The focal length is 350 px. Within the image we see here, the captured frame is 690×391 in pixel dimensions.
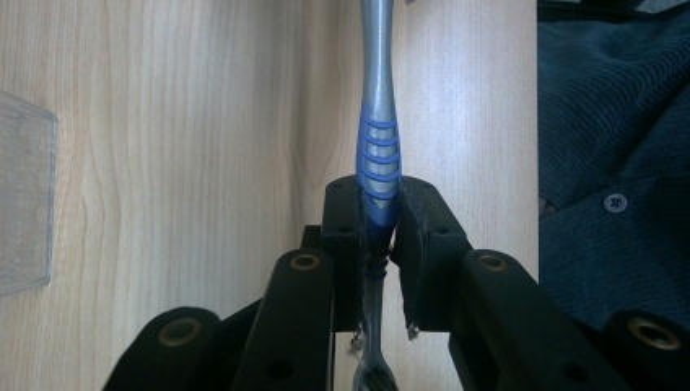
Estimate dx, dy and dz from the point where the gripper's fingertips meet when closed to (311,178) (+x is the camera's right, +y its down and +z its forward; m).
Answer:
(-0.029, -0.012, 0.086)

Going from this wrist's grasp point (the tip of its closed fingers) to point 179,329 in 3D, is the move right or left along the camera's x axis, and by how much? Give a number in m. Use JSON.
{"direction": "left", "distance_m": 0.038}

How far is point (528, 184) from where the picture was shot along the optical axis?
0.650ft

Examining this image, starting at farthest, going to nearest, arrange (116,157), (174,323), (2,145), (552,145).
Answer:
(552,145) → (116,157) → (2,145) → (174,323)

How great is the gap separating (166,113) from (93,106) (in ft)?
0.139

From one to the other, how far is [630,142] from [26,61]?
0.370 meters

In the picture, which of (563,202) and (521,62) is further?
(563,202)

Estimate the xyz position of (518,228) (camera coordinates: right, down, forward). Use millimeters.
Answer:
(96, 18, 196)

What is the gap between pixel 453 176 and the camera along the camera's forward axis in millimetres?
198

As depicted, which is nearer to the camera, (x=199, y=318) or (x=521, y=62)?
(x=199, y=318)

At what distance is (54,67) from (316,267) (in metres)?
0.227

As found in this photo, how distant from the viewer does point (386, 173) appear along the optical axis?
3.34 inches

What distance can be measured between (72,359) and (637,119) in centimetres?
36.2

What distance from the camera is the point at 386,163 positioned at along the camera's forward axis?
3.31 inches

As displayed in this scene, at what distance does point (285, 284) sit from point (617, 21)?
0.393 metres

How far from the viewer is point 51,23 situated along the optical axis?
0.669ft

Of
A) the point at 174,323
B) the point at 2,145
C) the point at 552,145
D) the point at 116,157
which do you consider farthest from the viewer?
the point at 552,145

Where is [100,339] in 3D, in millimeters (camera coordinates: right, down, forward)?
(-134, 78, 191)

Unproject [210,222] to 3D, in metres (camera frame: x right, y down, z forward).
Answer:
(-0.075, 0.015, 0.196)

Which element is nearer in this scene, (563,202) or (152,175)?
(152,175)

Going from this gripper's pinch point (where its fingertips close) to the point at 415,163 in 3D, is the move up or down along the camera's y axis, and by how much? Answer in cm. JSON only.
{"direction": "up", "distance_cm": 2.0}

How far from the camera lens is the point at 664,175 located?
0.211 m

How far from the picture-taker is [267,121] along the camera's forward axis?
200 mm

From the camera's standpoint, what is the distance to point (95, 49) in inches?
7.99

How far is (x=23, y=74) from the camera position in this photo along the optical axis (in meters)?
0.202

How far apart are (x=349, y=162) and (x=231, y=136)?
0.222ft

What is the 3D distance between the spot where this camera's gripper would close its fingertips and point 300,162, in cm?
9.6
